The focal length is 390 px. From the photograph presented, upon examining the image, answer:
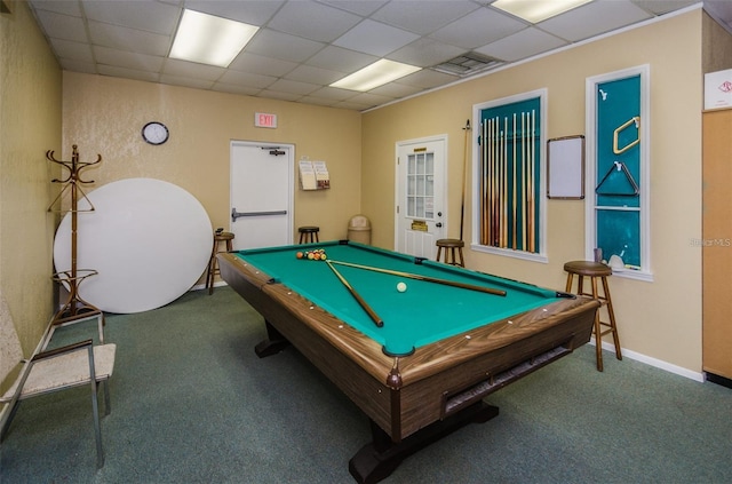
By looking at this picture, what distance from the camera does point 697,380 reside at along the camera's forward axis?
8.71 feet

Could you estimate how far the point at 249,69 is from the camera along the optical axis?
409cm

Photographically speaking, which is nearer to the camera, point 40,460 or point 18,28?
point 40,460

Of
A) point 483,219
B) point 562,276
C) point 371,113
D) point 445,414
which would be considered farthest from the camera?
point 371,113

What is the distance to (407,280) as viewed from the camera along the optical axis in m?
2.47

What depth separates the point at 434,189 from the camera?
192 inches

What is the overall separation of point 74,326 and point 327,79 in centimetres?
368

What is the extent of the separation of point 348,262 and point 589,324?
1724 mm

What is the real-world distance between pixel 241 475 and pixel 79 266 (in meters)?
3.27

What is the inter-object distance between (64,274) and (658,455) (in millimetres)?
4749

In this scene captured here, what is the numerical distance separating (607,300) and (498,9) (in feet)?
7.52

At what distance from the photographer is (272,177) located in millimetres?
5570

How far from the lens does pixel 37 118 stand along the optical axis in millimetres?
3092

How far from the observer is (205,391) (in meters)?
2.50

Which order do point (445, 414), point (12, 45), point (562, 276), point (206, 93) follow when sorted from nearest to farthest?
point (445, 414), point (12, 45), point (562, 276), point (206, 93)

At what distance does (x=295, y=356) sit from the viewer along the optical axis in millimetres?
2996

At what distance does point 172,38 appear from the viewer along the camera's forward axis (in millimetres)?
3268

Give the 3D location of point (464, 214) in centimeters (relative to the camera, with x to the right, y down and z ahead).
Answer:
(113, -31, 440)

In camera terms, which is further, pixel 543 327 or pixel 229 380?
pixel 229 380

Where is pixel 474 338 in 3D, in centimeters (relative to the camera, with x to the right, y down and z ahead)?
(41, 36, 145)

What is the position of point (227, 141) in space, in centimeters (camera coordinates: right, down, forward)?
(-185, -134, 514)

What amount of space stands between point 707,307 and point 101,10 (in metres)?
4.74

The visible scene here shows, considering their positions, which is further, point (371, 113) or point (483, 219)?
point (371, 113)
